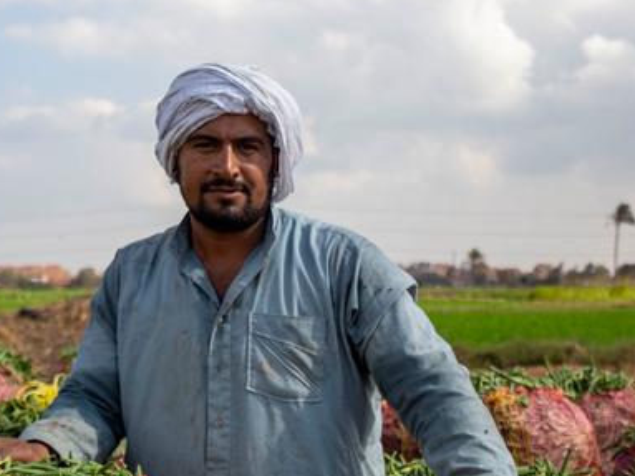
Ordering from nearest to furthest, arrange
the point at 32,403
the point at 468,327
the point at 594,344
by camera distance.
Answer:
the point at 32,403 → the point at 594,344 → the point at 468,327

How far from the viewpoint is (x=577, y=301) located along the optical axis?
4884 cm

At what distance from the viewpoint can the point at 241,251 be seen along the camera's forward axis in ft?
11.0

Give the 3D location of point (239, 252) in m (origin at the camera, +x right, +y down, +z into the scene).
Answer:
(-0.24, 0.05, 3.35)

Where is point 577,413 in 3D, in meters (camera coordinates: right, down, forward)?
(1.51, 1.03, 6.40)

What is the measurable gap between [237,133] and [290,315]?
22.6 inches

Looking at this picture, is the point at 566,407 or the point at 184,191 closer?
the point at 184,191

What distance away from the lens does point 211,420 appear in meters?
3.12

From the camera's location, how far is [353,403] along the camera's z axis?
10.5ft

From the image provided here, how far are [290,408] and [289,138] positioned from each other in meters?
0.85

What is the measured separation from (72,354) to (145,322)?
265 inches

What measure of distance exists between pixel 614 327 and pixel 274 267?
24919mm

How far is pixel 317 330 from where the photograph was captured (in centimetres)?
316

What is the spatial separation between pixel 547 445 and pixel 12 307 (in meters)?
47.1

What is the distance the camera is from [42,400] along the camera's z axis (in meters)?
5.84

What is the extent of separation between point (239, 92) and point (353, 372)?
2.96 feet

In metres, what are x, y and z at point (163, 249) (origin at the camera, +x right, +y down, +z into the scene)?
(-0.50, 0.04, 3.46)

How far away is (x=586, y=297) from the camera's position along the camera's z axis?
50892mm

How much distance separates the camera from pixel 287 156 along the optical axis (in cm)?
339

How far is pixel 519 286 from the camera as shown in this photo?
232 feet

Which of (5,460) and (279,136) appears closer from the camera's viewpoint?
(5,460)

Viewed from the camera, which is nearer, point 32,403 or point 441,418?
point 441,418

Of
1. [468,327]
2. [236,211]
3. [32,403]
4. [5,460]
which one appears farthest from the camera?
[468,327]
